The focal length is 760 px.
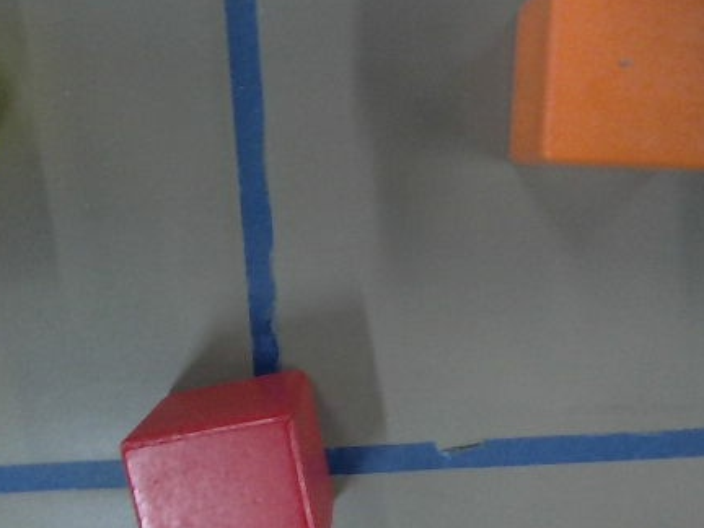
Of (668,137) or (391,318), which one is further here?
(391,318)

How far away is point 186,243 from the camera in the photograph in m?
0.25

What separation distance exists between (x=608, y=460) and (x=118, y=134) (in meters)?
0.19

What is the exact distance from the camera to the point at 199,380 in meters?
0.25

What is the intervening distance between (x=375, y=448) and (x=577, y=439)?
68mm

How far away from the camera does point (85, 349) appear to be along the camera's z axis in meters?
0.25

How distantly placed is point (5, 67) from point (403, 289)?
0.15 metres

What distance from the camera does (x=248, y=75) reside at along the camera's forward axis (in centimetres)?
24.3

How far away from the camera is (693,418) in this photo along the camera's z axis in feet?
0.82

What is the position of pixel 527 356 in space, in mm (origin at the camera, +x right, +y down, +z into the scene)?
(58, 31, 250)

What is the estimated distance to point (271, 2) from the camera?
24.0 cm

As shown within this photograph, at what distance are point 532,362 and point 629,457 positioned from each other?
47 millimetres

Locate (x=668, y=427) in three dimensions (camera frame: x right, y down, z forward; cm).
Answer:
(10.6, 5.5, 25.2)

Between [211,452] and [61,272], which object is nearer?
[211,452]

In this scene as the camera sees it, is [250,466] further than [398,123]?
No

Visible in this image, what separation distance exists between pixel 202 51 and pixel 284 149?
4.0cm

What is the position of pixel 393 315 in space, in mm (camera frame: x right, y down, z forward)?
(14, 17, 250)

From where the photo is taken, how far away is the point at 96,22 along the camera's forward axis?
0.792 feet

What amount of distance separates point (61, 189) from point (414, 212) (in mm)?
115

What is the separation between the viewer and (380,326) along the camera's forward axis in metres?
0.25

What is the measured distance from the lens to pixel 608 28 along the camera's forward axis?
0.19 metres
